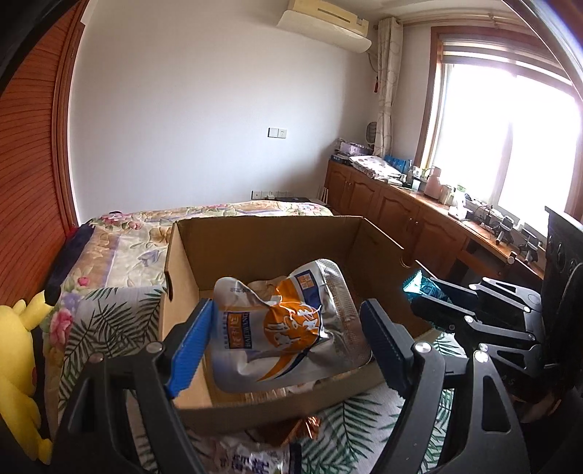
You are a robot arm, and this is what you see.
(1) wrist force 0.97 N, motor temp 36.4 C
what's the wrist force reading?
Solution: The wrist force reads 0.97 N.
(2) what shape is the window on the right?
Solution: It's a tall rectangle.
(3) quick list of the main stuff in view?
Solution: open box, shiny packet, yellow plush-looking thing, wooden cabinets, window, wall AC unit
(4) Which is farther out, the spot at 306,434 or the open brown cardboard box at 262,241?
Solution: The open brown cardboard box, I'd say.
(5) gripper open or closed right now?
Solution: open
